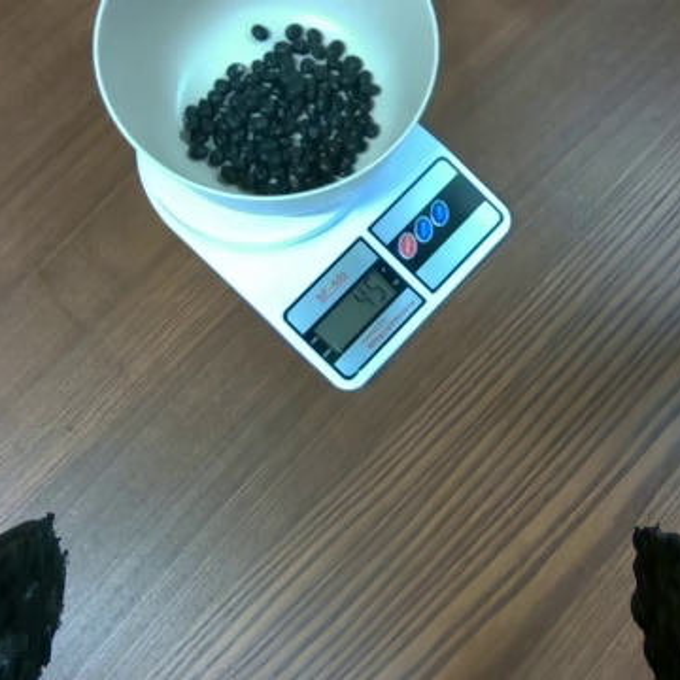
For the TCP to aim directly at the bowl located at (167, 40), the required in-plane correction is 10.7 cm left and 7.3 cm up.
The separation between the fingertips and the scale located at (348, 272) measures 27.5 cm.
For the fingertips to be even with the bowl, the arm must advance 30.3 cm.
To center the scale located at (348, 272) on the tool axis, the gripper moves 0.7 cm left and 5.1 cm down.
